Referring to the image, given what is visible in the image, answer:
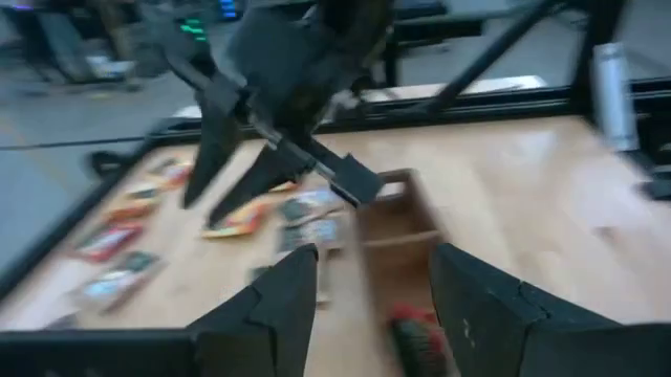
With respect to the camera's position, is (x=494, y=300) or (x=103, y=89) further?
(x=103, y=89)

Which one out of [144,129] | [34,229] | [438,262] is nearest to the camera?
[438,262]

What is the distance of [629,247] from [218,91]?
15.33 inches

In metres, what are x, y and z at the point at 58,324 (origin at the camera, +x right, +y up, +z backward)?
(-0.278, -0.131, -0.333)

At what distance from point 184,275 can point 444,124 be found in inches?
17.28

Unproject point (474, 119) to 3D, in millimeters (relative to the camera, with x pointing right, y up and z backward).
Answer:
(220, 116, -547)

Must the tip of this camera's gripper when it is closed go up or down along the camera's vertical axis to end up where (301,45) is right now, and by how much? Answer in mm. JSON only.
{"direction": "up", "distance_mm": 100}

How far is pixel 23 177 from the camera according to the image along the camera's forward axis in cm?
237.8

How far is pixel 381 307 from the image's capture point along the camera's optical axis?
0.305 m

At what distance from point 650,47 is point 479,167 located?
338.4cm

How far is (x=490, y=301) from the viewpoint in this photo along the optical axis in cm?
6.8

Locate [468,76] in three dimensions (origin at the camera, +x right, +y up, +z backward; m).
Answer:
(0.197, 0.174, -0.511)

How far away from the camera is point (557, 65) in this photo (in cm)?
255.3

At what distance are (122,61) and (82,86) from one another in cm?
55.6

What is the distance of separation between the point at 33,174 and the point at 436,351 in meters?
3.149

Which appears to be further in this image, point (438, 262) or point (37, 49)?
point (37, 49)

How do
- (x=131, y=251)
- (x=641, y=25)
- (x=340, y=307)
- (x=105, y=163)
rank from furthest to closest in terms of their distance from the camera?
1. (x=641, y=25)
2. (x=105, y=163)
3. (x=131, y=251)
4. (x=340, y=307)

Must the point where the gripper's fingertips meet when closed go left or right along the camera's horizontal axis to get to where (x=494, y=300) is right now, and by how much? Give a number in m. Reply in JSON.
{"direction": "right", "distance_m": 0.021}

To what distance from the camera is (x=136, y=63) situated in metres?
3.948

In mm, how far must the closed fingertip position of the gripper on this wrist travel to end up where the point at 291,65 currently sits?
126

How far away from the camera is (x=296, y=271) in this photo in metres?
0.082

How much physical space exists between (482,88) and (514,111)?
0.360 ft

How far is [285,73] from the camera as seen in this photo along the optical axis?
19.2 centimetres

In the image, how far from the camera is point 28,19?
3453mm

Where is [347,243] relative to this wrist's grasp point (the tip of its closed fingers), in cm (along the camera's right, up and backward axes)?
(0.0, -3.8, -26.4)

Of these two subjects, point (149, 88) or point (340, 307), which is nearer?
point (340, 307)

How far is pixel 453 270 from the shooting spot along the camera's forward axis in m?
0.085
